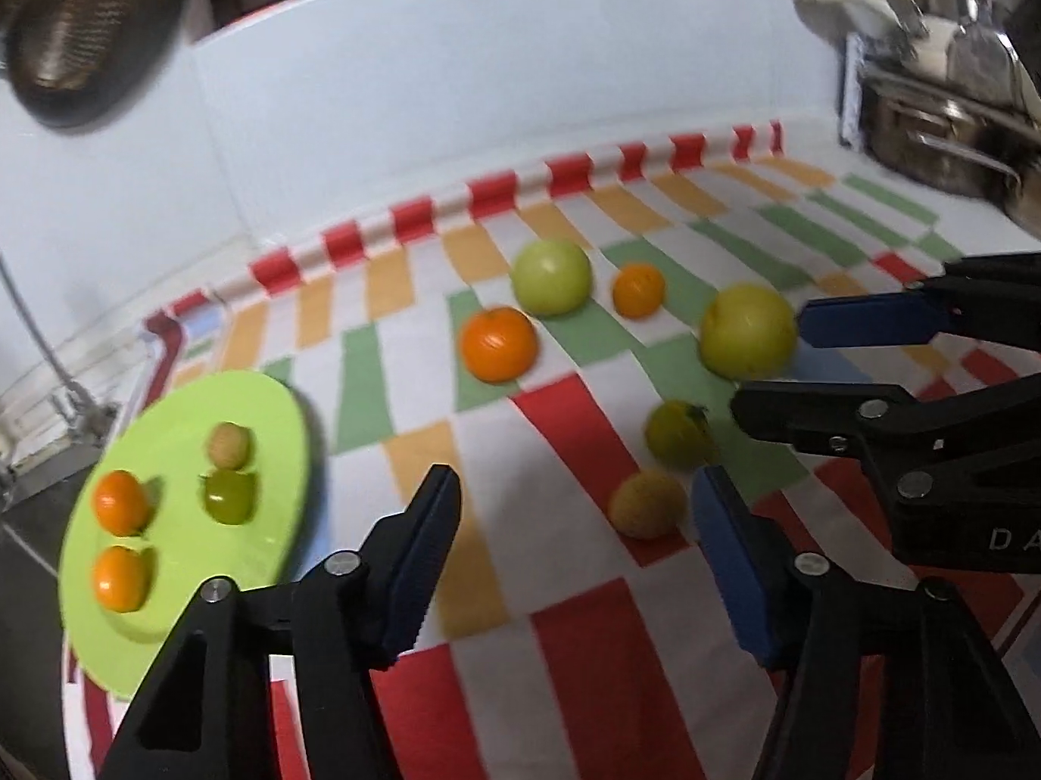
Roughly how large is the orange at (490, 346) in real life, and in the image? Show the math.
Physical size ≈ 3.9 cm
Opposite edges: (461, 354), (536, 335)
Apparent size = sqrt((536 - 461)^2 + (354 - 335)^2) = 77 px
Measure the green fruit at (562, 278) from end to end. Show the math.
Physical size ≈ 4.7 cm
Opposite edges: (511, 278), (592, 278)
Apparent size = 592 - 511 = 81 px
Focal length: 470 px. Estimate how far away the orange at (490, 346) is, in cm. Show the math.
Distance = focal length * physical size / apparent size = 470 * 3.9 / 77 = 23.8 cm
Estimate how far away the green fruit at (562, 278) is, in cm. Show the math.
Distance = focal length * physical size / apparent size = 470 * 4.7 / 81 = 27.3 cm
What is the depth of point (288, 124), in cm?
30.1
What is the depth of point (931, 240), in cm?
31.1
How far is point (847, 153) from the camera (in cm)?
50.8
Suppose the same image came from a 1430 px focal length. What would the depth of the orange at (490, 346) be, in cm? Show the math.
Distance = focal length * physical size / apparent size = 1430 * 3.9 / 77 = 72.4 cm
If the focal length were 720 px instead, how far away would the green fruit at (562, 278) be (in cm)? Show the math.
Distance = focal length * physical size / apparent size = 720 * 4.7 / 81 = 41.8 cm
